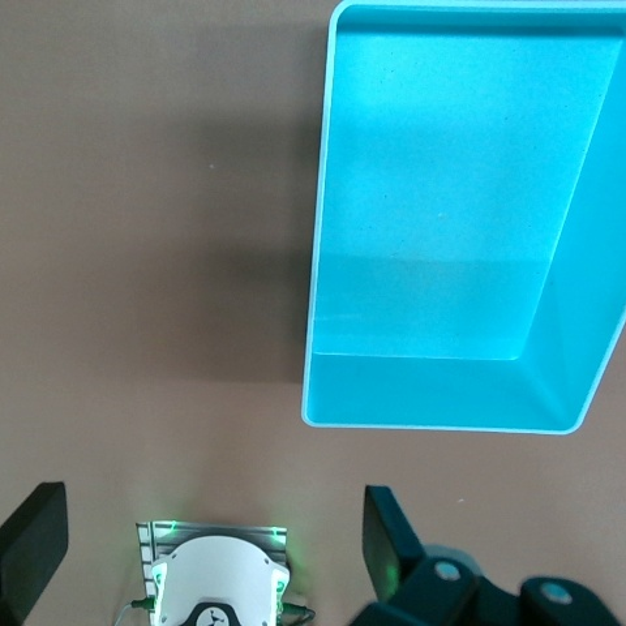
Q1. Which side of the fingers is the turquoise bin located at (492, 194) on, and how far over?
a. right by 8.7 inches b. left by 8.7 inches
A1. a

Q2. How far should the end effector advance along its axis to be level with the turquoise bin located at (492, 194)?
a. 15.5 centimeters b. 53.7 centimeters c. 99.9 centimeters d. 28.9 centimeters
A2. d

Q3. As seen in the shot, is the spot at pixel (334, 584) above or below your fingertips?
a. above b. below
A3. b

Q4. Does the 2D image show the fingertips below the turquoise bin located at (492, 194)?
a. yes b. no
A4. a

